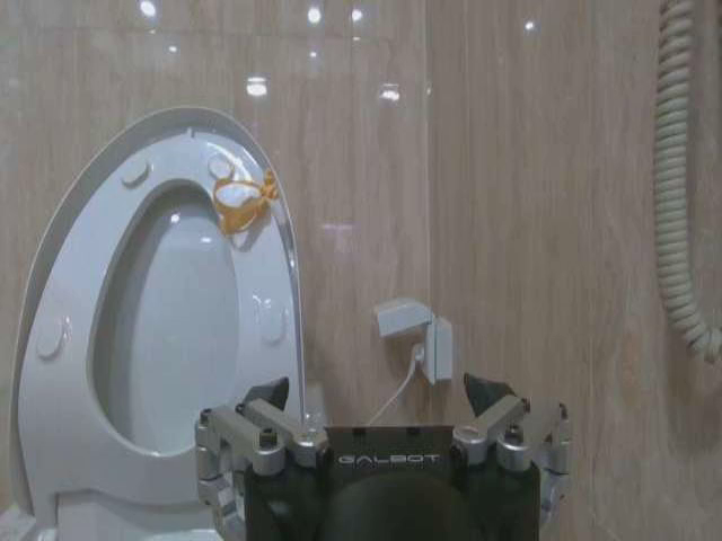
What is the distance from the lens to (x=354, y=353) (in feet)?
2.779

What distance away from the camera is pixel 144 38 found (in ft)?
2.695

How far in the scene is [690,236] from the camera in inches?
10.07

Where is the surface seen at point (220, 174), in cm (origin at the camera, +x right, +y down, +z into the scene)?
(-23.1, -12.2, 57.3)

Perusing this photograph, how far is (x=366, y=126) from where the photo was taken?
88.5 centimetres

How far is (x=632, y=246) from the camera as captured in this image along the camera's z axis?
0.986 ft

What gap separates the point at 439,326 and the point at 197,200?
48.0 centimetres

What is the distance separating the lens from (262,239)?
546mm

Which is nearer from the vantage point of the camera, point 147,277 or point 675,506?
point 675,506

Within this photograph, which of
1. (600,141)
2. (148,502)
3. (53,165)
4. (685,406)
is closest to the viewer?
(685,406)

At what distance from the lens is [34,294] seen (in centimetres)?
52.5

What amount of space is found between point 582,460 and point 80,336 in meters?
0.621

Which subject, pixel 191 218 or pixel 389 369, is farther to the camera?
pixel 389 369

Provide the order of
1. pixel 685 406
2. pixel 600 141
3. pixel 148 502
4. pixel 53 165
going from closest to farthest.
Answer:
pixel 685 406 → pixel 600 141 → pixel 148 502 → pixel 53 165

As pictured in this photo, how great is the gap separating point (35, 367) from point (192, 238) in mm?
235

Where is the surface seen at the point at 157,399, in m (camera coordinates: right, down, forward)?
(-0.314, 0.137, 0.542)

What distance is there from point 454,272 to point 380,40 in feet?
1.601

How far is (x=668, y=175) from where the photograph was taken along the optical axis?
26.9cm

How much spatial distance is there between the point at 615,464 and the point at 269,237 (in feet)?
1.514

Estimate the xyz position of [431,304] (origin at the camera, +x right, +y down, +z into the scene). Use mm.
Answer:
(150, 48, 858)

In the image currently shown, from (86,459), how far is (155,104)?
0.592 m

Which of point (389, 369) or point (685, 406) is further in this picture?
point (389, 369)

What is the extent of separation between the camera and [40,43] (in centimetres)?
78.4
